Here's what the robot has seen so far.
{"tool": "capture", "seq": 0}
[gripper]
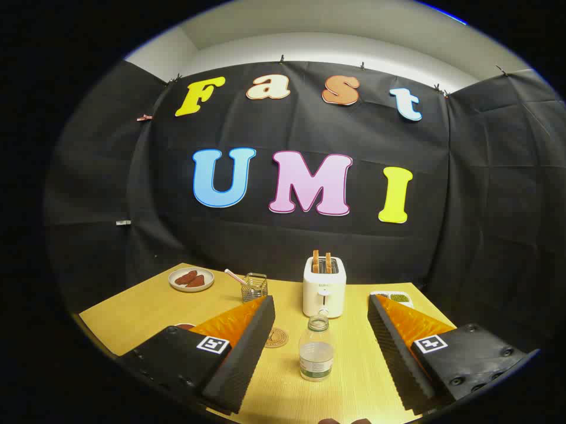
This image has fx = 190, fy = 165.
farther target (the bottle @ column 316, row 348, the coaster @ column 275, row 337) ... The coaster.
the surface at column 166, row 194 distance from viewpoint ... 917 millimetres.
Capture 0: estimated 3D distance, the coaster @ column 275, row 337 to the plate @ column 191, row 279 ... 458 millimetres.
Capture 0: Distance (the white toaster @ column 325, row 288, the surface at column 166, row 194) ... 943 millimetres.
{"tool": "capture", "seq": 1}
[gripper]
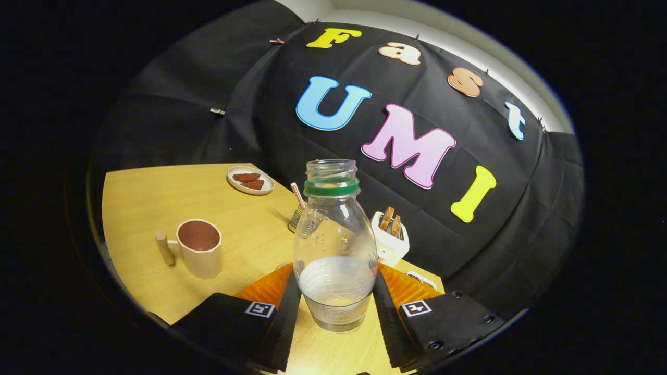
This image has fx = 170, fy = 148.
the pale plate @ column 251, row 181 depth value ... 649 millimetres.
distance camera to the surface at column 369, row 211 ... 722 millimetres.
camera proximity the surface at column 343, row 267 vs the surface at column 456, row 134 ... The surface at column 343, row 267.
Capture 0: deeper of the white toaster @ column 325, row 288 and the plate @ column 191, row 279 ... The plate.
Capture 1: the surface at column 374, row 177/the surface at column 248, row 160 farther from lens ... The surface at column 248, row 160.
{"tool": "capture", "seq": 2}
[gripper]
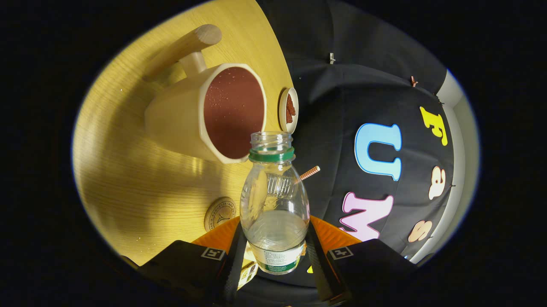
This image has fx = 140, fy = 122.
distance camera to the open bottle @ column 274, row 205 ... 94 millimetres.
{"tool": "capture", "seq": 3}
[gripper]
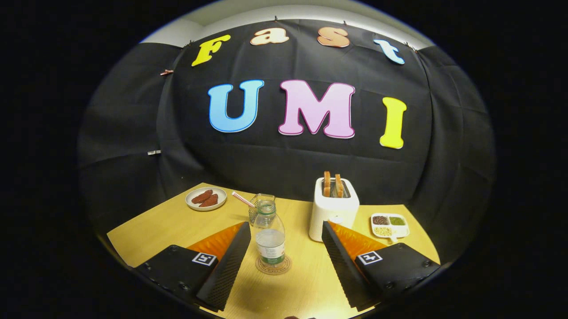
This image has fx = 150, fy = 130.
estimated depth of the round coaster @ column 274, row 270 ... 260 millimetres.
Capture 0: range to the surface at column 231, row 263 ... 873 millimetres.
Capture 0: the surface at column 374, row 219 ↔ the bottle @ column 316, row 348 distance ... 714 millimetres.
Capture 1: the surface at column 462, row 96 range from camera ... 534 millimetres.
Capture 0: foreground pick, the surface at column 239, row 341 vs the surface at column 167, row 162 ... The surface at column 239, row 341.
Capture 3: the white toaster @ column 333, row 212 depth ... 326 millimetres.
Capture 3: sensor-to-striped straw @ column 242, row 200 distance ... 401 millimetres.
